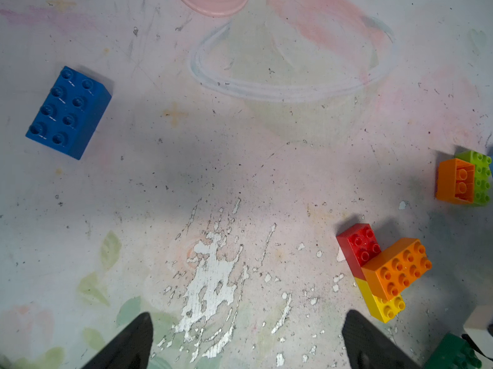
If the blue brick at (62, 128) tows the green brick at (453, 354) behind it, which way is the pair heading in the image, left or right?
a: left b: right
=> a
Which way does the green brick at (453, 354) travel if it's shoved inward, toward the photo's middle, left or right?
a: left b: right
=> a
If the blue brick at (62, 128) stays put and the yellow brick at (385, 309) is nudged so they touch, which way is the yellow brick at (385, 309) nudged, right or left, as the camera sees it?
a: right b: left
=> b
